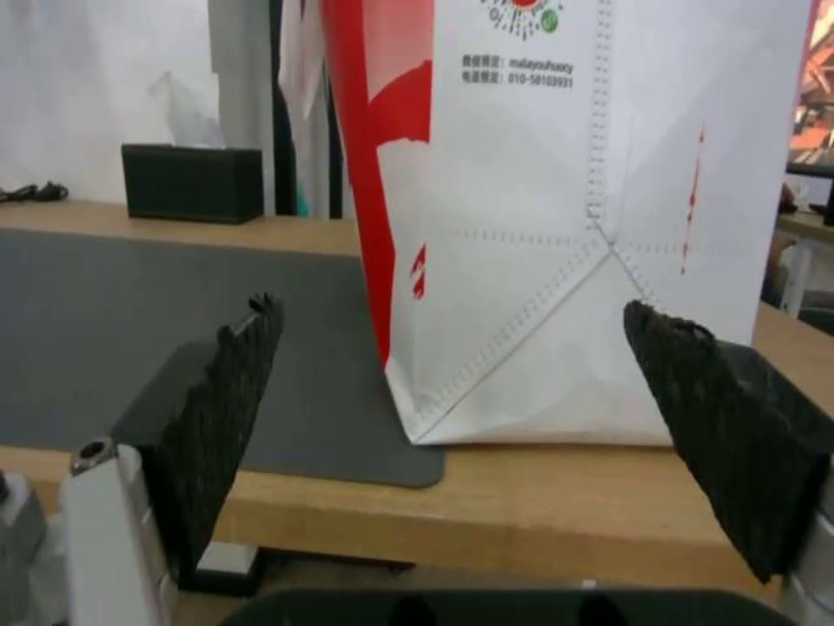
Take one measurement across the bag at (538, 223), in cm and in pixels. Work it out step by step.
Physical size ≈ 23.2 cm
Edge pixels: (357, 223), (775, 223)
Size in pixels = 775 − 357 = 418 px
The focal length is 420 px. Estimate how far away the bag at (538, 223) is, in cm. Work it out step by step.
Distance from the camera = focal length × physical size / size in pixels = 420 × 23.2 / 418 = 23.3 cm
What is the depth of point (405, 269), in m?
0.23
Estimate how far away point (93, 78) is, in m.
0.82
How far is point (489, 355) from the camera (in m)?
0.23
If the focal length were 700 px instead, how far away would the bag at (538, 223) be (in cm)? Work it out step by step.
Distance from the camera = focal length × physical size / size in pixels = 700 × 23.2 / 418 = 38.9 cm
